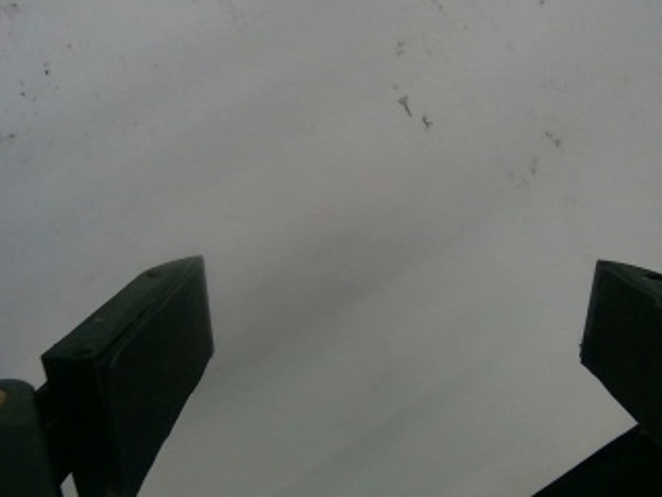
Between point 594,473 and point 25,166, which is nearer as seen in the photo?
point 25,166

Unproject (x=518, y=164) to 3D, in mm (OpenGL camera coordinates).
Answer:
(73, 32, -171)

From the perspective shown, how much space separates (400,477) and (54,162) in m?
0.17

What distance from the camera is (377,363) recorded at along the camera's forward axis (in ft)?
0.56

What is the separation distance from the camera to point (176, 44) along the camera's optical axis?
158 millimetres

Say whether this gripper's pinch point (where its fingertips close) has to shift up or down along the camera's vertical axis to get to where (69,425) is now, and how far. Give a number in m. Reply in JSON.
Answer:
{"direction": "down", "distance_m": 0.016}

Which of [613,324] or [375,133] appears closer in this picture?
[613,324]

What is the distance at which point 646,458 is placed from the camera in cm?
18.4

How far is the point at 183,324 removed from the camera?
82mm

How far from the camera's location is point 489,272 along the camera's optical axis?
17.3cm

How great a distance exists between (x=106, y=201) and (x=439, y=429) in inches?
5.95

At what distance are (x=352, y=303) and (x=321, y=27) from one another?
3.98 inches

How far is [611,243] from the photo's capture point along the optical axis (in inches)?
6.94

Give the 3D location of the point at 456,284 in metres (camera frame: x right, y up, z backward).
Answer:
(0.049, -0.014, -0.172)

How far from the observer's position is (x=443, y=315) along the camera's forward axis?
173 millimetres

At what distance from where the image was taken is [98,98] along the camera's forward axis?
6.20 inches

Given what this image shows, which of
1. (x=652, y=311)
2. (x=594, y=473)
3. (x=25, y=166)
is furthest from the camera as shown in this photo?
(x=594, y=473)

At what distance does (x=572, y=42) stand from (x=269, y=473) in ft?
0.67

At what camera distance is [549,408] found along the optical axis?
0.588ft

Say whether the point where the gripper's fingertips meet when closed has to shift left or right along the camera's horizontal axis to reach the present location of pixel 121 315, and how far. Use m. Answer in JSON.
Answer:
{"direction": "left", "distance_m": 0.047}

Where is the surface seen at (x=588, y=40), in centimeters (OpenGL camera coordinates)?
(10.0, 8.1, -16.9)

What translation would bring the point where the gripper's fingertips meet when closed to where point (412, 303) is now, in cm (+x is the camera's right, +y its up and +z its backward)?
(1.7, -1.3, -5.8)

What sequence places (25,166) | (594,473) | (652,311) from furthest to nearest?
(594,473) → (25,166) → (652,311)

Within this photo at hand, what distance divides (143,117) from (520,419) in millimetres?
184

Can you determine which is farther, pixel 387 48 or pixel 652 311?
pixel 387 48

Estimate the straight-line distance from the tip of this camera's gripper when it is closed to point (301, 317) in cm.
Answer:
6.4

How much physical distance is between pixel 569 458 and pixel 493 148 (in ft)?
0.43
